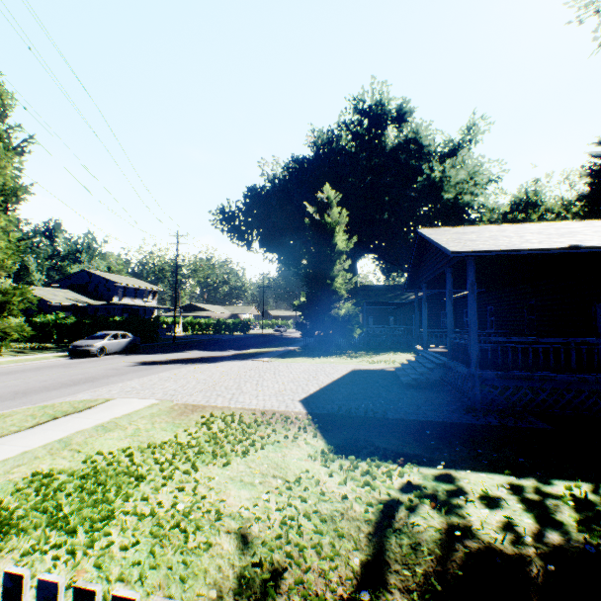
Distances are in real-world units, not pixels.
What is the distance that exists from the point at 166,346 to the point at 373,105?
1887 inches

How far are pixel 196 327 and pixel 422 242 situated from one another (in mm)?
54921

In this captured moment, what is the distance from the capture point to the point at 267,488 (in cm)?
484

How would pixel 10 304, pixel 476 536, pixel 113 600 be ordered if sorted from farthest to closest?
pixel 10 304 → pixel 476 536 → pixel 113 600

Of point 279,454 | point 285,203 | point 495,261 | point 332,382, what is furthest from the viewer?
point 285,203

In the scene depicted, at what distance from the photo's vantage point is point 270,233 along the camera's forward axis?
1939 inches

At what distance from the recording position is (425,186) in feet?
155

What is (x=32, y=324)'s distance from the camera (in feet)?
115

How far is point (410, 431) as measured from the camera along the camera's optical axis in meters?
7.27

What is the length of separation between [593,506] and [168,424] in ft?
25.5

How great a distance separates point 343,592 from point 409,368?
12.0 metres

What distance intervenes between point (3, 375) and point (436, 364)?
18.7 m

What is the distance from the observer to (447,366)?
11949 millimetres

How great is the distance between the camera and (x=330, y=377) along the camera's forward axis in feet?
46.5

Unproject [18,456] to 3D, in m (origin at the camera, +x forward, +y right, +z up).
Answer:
(5.41, -4.87, -2.68)

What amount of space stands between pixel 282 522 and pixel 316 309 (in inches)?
903

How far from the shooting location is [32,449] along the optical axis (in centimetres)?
571

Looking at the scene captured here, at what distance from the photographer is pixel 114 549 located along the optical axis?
3684mm

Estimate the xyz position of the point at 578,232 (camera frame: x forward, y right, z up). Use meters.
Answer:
(10.58, 9.20, 2.24)

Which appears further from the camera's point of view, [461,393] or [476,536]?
[461,393]

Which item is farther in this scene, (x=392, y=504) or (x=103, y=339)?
(x=103, y=339)

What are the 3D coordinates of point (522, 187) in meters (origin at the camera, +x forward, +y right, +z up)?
(51.13, 35.60, 18.19)
